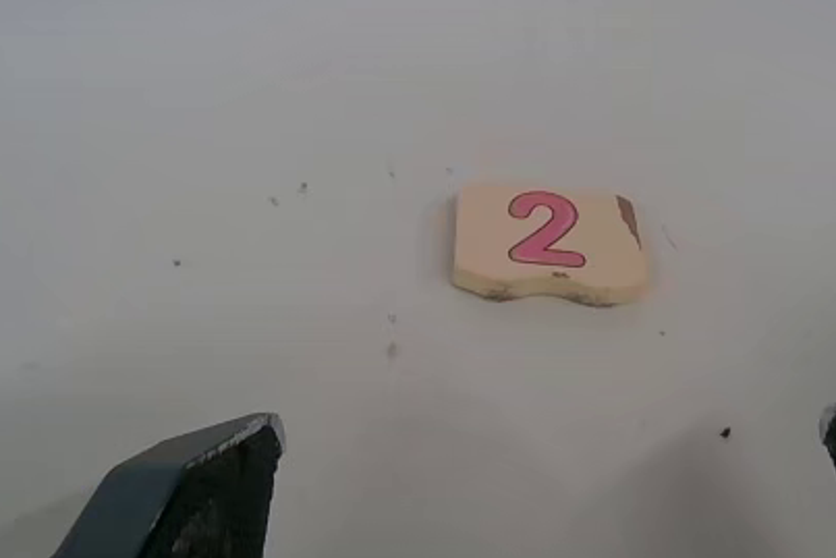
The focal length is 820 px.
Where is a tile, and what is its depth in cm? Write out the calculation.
Position in the image: (532, 239)
Edge pixels: (454, 239), (641, 248)
Apparent span = √((641 − 454)² + (248 − 239)²) = 187 px
Actual span ≈ 3.6 cm
Depth = focal length × actual span ÷ apparent span = 820 × 3.6 ÷ 187 = 15.8 cm
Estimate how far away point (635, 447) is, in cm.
12.9
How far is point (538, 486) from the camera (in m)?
0.122
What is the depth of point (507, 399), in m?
0.133
